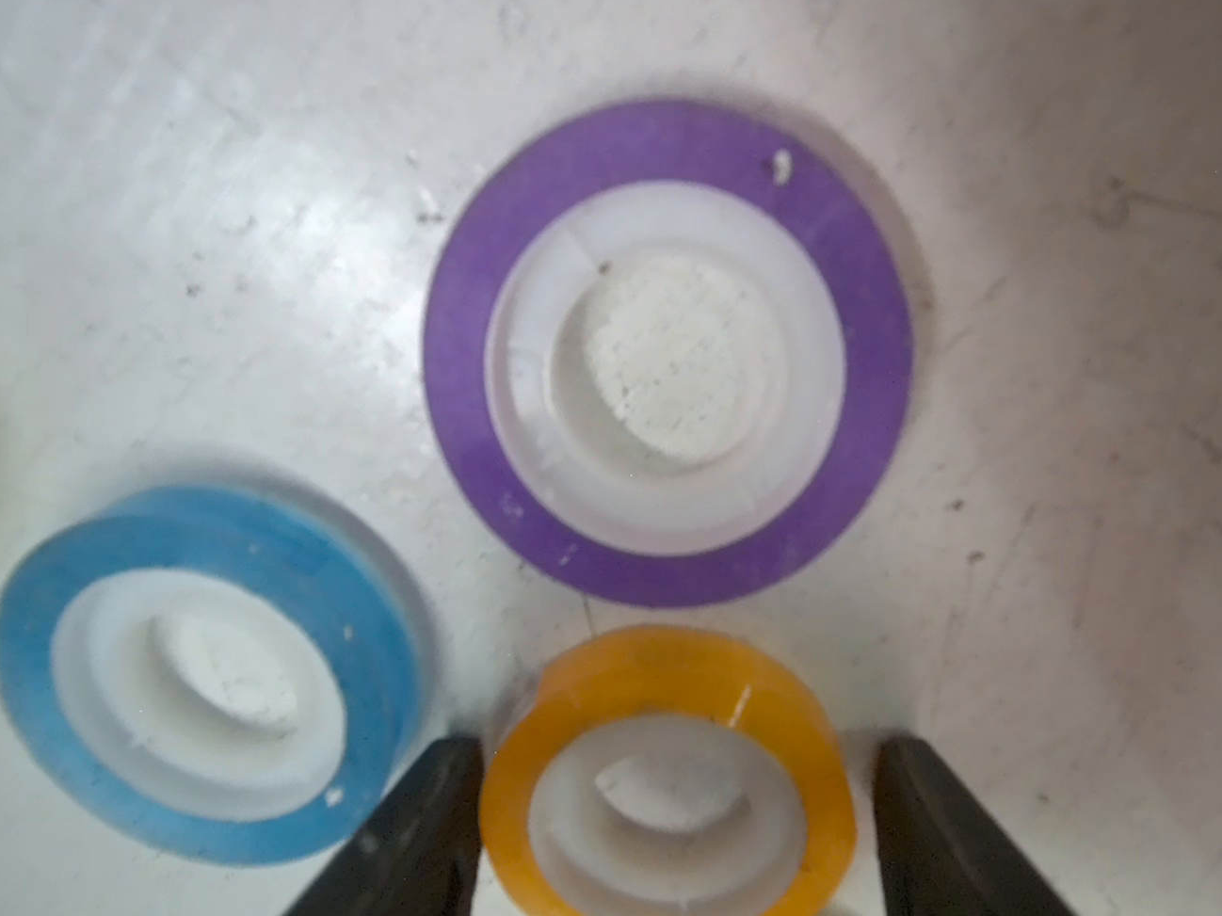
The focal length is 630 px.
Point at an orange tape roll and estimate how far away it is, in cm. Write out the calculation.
Position in the image: (666, 793)
Edge pixels: (521, 712), (831, 897)
Apparent size = sqrt((831 - 521)**2 + (897 - 712)**2) = 361 px
Real size ~ 5.3 cm
Depth = focal length * real size / apparent size = 630 * 5.3 / 361 = 9.2 cm
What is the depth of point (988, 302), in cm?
7.7
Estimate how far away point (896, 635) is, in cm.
9.2
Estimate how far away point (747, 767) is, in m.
0.091
